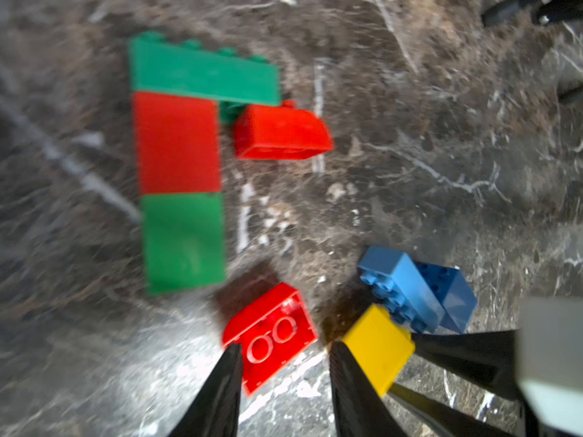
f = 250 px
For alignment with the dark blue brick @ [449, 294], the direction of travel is right.
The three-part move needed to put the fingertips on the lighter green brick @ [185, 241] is 4.1 centimeters left, 3.1 centimeters up and 2.6 centimeters forward.
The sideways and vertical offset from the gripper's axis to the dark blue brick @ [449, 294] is 12.7 centimeters right and 4.8 centimeters down.
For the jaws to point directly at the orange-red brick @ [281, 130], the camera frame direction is up.
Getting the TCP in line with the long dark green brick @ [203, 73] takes 3.5 centimeters left and 9.0 centimeters up.
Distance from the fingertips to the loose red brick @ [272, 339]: 4.4 centimeters.
